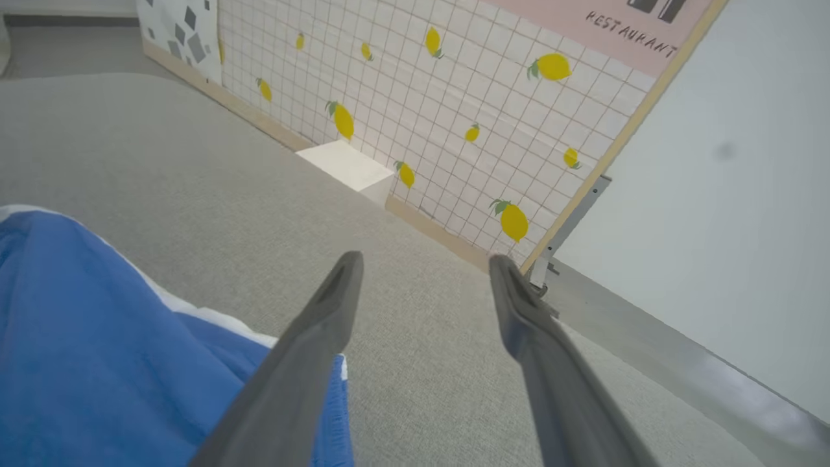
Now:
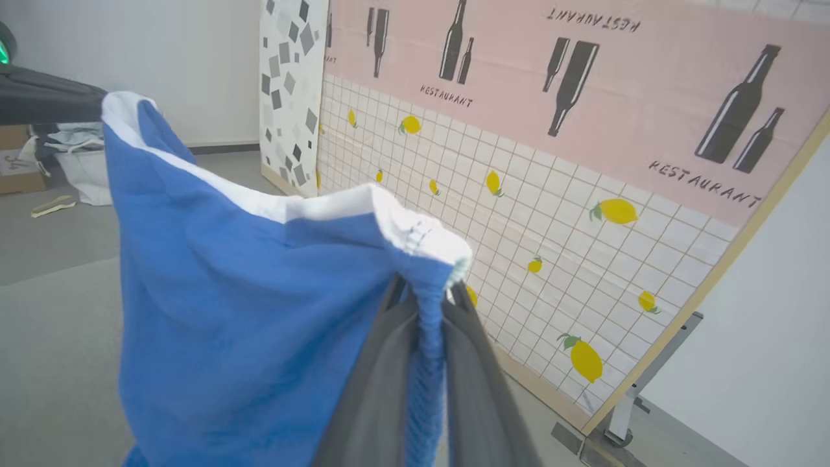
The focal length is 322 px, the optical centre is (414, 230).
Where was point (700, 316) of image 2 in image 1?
[609, 179]
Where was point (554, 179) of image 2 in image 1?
[496, 34]
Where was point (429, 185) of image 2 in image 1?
[361, 49]
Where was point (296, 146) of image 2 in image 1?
[188, 10]
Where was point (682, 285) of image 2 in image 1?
[602, 138]
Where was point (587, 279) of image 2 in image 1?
[520, 142]
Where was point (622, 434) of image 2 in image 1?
[540, 285]
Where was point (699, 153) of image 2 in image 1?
[630, 3]
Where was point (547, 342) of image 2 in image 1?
[480, 210]
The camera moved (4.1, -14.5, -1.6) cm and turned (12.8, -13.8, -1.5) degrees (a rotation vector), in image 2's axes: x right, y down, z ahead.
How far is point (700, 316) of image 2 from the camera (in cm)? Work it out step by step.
Match in image 1: (609, 179)
Lens distortion: too large to triangulate
Depth by eye ≈ 68.7 cm
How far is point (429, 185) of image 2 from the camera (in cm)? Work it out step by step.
Match in image 1: (361, 49)
Lens distortion: small
Without the rotation = (361, 49) rotated by (-12.8, 13.8, 1.5) degrees = (444, 135)
Parallax in y = 135 − 185 = -50 px
Pixels from centre = 135 − 230 = -95 px
Depth = (focal length × move down − pixels from centre × move ahead) / parallax = (322 × (-14.5) − (-95) × (-1.6)) / (-50) = (-4669 − 152) / (-50) = -4821 / (-50) = 96.4 cm
